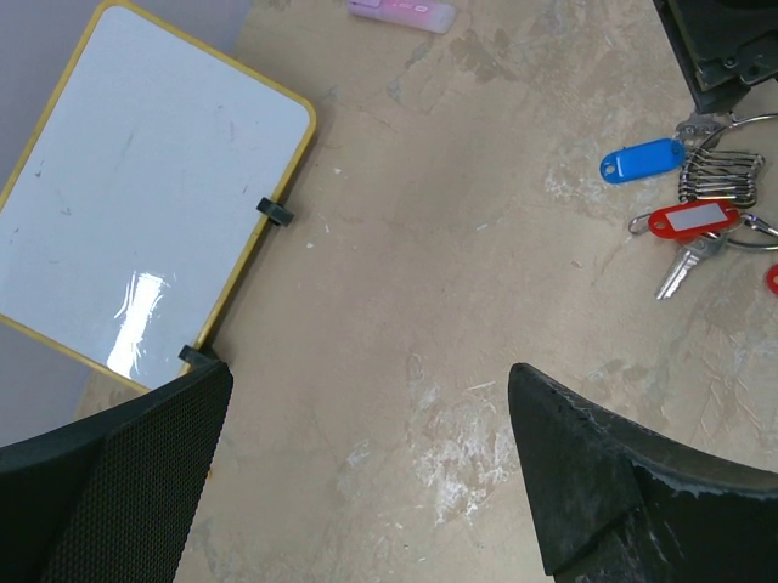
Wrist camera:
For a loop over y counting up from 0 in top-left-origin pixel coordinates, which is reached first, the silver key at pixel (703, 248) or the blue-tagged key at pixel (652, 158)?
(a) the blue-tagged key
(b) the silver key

a

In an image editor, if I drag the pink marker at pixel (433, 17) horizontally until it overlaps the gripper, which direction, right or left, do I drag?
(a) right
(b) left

b

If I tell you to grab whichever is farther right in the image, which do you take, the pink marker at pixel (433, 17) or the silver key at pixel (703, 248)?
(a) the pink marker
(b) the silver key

b

